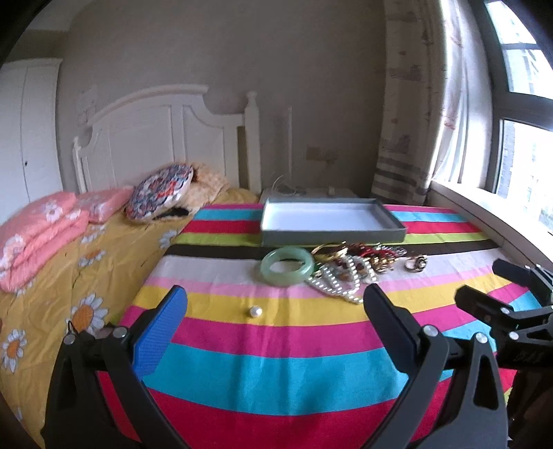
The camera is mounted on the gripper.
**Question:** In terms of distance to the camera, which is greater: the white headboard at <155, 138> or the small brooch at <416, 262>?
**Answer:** The white headboard

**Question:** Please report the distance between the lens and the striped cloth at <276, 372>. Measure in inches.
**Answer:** Around 7.3 inches

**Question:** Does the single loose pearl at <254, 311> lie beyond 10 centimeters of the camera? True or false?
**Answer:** True

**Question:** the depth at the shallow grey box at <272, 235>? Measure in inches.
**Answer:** Around 14.9 inches

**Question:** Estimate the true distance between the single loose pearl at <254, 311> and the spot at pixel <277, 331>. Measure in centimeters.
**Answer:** Around 3.9 centimeters

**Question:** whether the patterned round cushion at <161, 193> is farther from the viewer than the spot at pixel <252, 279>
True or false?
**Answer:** True

